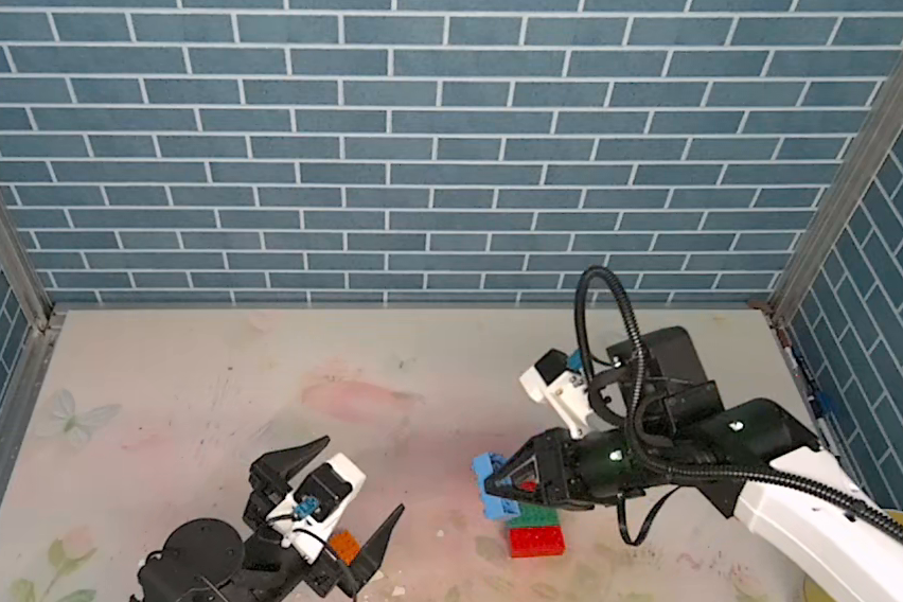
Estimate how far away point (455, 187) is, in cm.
109.7
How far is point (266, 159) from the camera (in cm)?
106.4
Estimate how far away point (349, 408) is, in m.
1.112
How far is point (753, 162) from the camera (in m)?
1.067
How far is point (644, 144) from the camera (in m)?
1.047
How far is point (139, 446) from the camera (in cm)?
106.9
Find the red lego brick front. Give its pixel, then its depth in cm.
(525, 541), 93.9 cm
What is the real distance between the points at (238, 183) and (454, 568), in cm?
59.7
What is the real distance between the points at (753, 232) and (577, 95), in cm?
38.0
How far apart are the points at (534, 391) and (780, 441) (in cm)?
23.2
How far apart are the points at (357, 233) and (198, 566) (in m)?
0.721
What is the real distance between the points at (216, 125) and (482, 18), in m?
0.365
